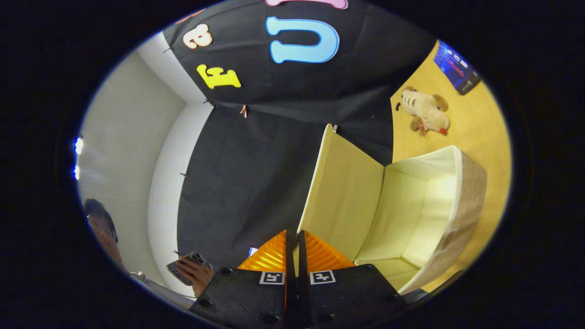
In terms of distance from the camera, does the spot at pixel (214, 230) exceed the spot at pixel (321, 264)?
Yes
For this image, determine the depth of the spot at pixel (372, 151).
0.868m
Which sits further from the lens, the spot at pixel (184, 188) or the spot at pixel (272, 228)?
The spot at pixel (184, 188)
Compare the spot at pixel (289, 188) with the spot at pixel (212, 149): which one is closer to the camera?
The spot at pixel (289, 188)
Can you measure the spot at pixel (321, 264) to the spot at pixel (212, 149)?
1.259m
